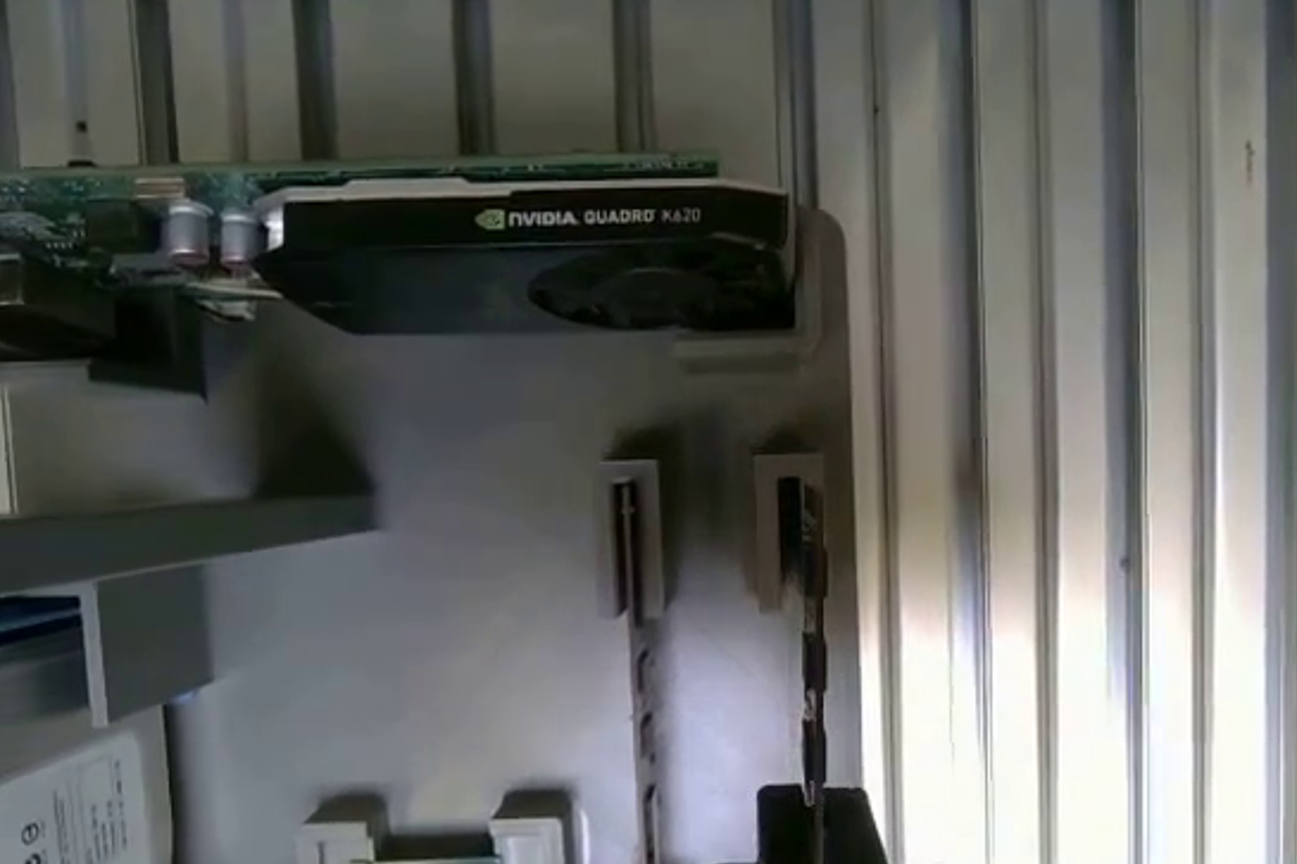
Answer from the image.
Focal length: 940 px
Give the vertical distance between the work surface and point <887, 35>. 0.0 centimetres
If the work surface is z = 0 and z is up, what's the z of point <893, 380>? 0.0 centimetres
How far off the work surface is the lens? 23.3 centimetres
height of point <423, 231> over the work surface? 7.8 centimetres
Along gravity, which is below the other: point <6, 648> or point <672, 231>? point <6, 648>
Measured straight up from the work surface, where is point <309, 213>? 7.9 centimetres
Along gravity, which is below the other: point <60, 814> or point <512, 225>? point <60, 814>
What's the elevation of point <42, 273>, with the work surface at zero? 5.2 centimetres
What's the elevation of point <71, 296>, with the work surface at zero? 4.3 centimetres
